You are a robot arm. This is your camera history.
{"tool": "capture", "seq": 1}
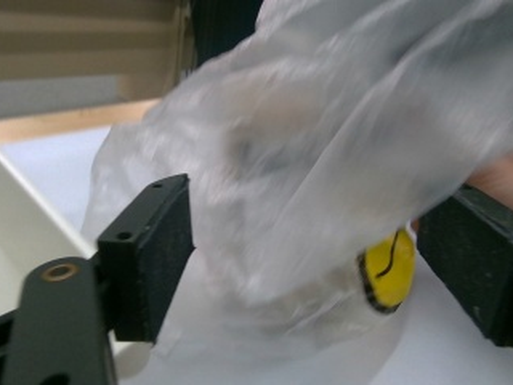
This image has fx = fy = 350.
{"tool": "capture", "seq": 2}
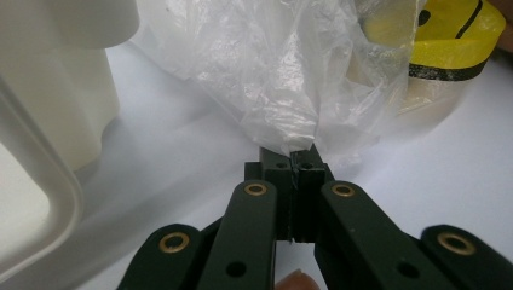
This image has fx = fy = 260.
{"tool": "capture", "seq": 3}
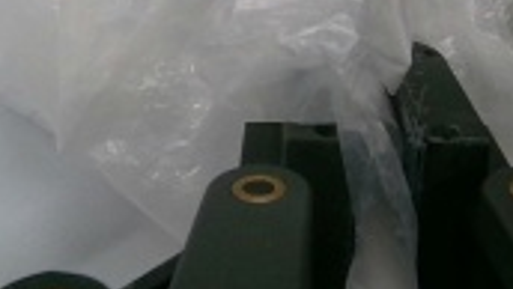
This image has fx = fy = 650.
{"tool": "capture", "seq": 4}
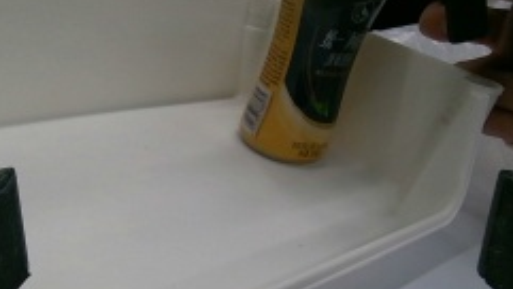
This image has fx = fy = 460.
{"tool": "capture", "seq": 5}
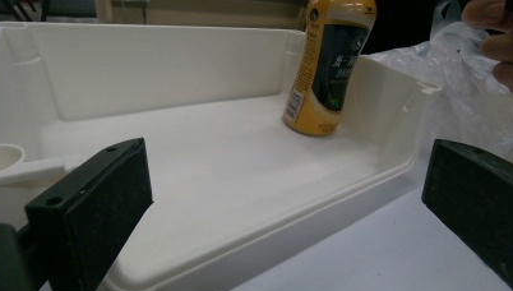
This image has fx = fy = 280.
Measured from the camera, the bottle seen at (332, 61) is 25 cm away.
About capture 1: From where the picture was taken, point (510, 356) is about 24 cm away.
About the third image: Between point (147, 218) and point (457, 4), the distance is 6 cm.
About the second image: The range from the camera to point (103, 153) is 11 cm.
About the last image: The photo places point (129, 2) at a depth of 129 cm.
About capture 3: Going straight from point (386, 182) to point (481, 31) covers 3 cm.
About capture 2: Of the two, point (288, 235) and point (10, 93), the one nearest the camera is point (10, 93).
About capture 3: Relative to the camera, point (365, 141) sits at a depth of 8 cm.
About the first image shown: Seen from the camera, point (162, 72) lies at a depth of 179 cm.
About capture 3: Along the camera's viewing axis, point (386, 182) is 8 cm out.
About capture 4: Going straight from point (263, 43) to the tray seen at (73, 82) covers 15 cm.
